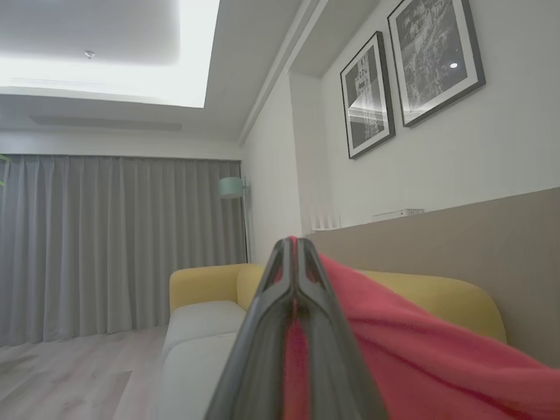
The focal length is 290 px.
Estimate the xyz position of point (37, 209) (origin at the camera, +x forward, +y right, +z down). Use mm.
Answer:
(3259, -2752, -3)

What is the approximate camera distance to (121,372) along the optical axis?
2034 mm

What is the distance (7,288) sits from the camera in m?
3.032

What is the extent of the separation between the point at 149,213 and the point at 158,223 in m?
0.177

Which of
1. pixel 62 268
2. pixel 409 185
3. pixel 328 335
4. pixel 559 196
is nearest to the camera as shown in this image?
pixel 328 335

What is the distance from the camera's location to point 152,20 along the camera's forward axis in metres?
2.258

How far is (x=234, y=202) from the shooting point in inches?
156.98

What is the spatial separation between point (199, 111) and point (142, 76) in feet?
2.097

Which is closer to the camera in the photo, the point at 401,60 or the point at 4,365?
the point at 401,60

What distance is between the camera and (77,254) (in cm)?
330.1

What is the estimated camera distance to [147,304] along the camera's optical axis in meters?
3.431

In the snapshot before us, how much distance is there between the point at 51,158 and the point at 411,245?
4.021 metres

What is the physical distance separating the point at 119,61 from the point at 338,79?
203.1 centimetres

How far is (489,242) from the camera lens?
2.573 ft

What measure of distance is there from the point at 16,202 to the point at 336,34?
373.5 centimetres

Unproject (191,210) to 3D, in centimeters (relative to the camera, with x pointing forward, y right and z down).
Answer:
(378.6, -116.2, 1.5)

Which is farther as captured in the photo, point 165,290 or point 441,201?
point 165,290

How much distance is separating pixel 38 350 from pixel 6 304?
771 mm

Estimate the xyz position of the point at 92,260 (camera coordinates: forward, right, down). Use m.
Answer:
(3.336, -2.182, 0.590)

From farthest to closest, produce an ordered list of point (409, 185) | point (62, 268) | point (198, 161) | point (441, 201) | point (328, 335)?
point (198, 161) → point (62, 268) → point (409, 185) → point (441, 201) → point (328, 335)

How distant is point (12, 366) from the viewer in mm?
2265

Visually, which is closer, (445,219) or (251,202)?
(445,219)

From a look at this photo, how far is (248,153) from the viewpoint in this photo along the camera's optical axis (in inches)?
141.97
